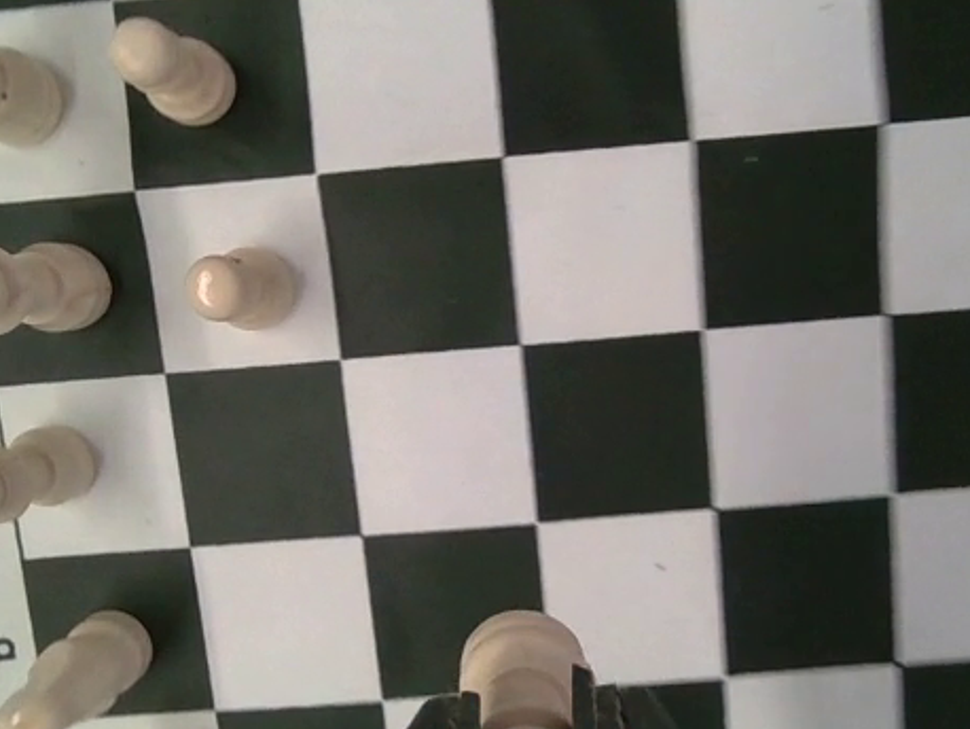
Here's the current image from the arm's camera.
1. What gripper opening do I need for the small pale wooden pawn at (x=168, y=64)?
That'd be about 13 mm.
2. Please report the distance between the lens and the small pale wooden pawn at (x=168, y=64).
Close to 155 mm.
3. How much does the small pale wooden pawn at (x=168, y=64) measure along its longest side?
Best guess, 26 mm.
